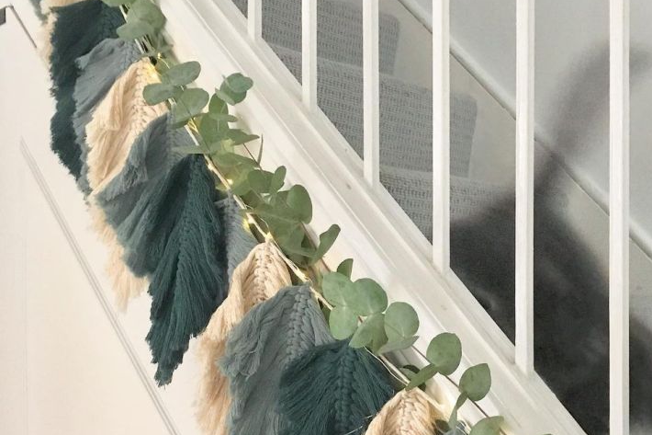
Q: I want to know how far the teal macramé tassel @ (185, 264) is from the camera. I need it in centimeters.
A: 119.2cm
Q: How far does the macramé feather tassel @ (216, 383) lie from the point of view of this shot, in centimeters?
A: 119.0cm
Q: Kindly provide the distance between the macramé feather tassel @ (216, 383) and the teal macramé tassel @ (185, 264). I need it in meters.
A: 0.111m
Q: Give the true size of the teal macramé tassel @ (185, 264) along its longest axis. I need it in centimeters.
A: 20.9cm
